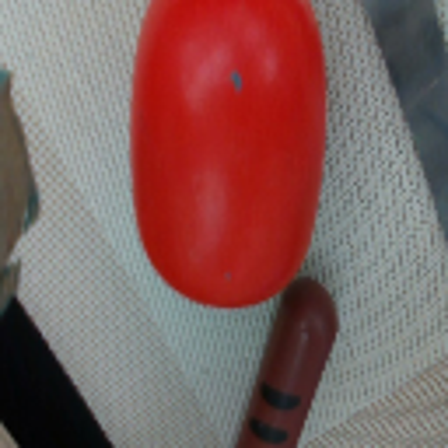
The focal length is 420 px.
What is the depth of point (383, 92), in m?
0.119
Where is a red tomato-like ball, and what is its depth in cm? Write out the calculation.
Pixel: (229, 134)
Endpoints: (134, 154), (323, 154)
Size in pixels = 323 − 134 = 189 px
Physical size ≈ 4.3 cm
Distance from the camera = focal length × physical size ÷ size in pixels = 420 × 4.3 ÷ 189 = 9.6 cm
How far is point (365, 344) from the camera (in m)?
0.143
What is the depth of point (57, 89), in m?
0.128
